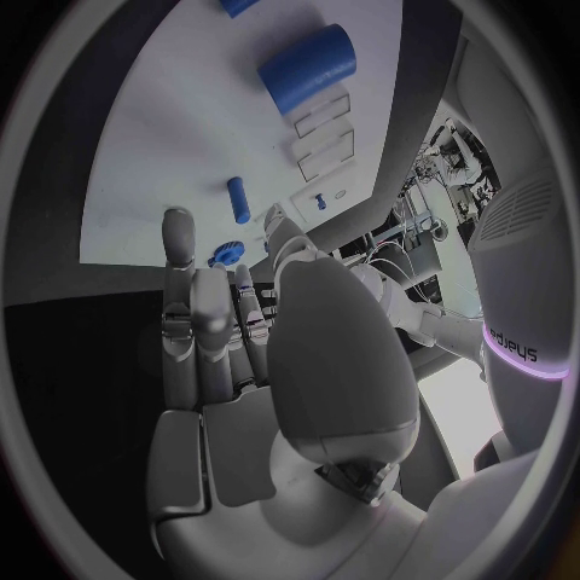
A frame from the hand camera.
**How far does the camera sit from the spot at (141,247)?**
Looking through the camera, the spot at (141,247) is about 16 cm away.

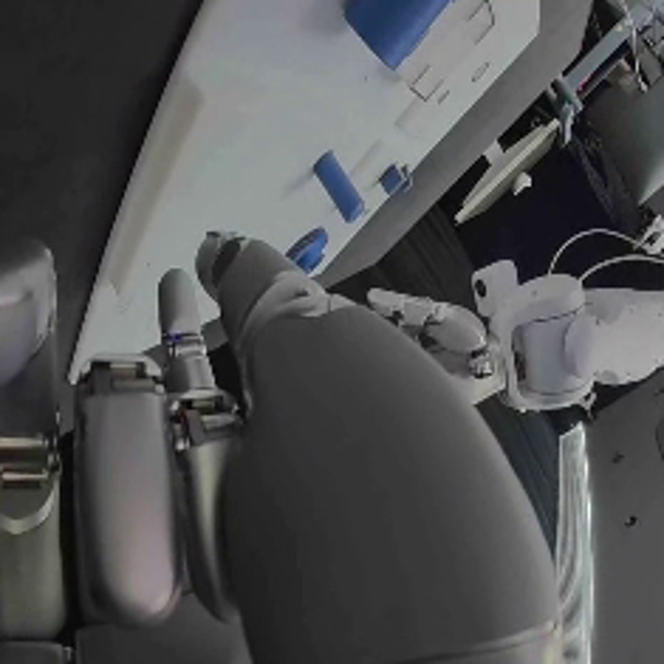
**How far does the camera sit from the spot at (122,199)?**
Looking through the camera, the spot at (122,199) is about 15 cm away.

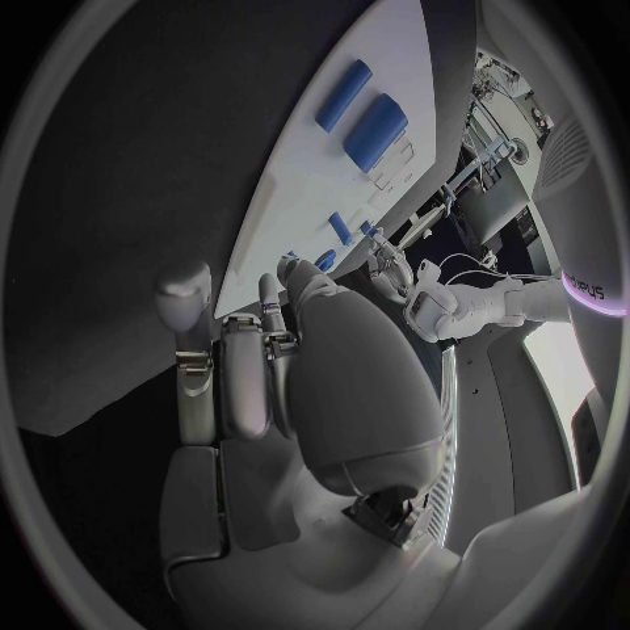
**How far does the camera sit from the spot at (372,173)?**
Looking through the camera, the spot at (372,173) is about 19 cm away.

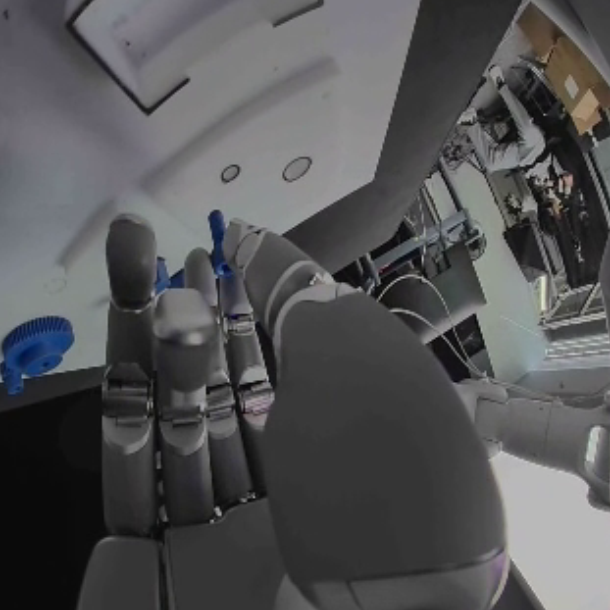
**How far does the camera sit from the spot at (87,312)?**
Looking through the camera, the spot at (87,312) is about 17 cm away.

